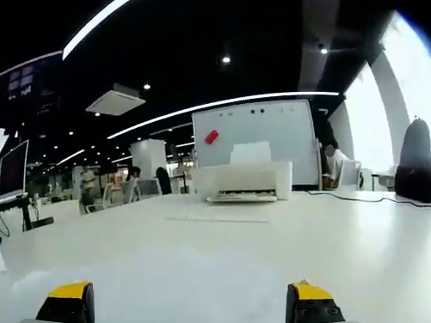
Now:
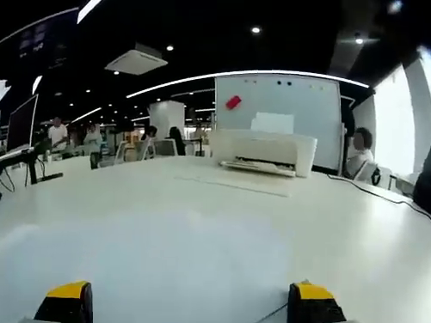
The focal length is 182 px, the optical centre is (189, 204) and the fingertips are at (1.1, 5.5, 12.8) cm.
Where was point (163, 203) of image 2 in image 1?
[158, 242]
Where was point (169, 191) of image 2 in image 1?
[162, 231]
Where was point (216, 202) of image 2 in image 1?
[205, 237]
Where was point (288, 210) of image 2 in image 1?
[273, 234]
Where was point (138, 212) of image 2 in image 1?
[137, 252]
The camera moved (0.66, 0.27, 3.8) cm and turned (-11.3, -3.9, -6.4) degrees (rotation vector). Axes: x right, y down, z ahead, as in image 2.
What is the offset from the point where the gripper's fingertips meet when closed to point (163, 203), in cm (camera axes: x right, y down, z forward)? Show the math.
Match in image 1: (158, 242)
Lens distortion: small
With the camera's turn undone = (158, 242) rotated by (11.3, 3.9, 6.4) degrees = (169, 203)
Shift in x = 169 - 163 = 6 px, too small to triangulate
Depth ≈ 29.5 cm
Right of the camera ≈ -4.4 cm
Down from the camera ≈ -0.2 cm
From the fingertips = (right, down, depth) - fingertips = (-4.4, -0.2, 29.5) - (1.1, 5.5, 12.8) = (-5.5, -5.7, 16.7) cm
Between the fingers? no
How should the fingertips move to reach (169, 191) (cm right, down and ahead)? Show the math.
Match in image 1: (162, 231)
Lens distortion: small
With the camera's turn undone = (162, 231) rotated by (11.3, 3.9, 6.4) degrees = (174, 192)
Shift in x = 174 - 169 = 5 px, too small to triangulate
Depth ≈ 36.4 cm
Right of the camera = (x - centre x) × depth / focal length = (169 - 189) × 36.4 / 182 = -4.0 cm
Down from the camera = (y - centre y) × depth / focal length = (191 - 204) × 36.4 / 182 = -2.6 cm
From the fingertips = (right, down, depth) - fingertips = (-4.0, -2.6, 36.4) - (1.1, 5.5, 12.8) = (-5.1, -8.1, 23.6) cm
Between the fingers? no
